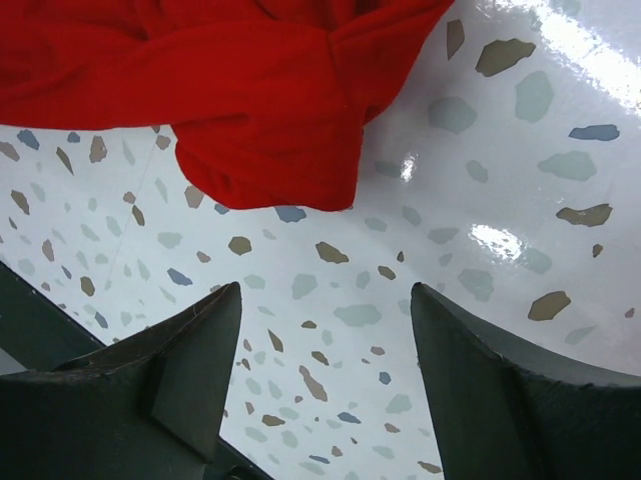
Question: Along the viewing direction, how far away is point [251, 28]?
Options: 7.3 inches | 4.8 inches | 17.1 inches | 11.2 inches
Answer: 4.8 inches

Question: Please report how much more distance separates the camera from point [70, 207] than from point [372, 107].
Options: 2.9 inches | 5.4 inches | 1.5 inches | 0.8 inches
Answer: 5.4 inches

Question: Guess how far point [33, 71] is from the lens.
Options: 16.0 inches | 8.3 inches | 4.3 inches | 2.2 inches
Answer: 8.3 inches

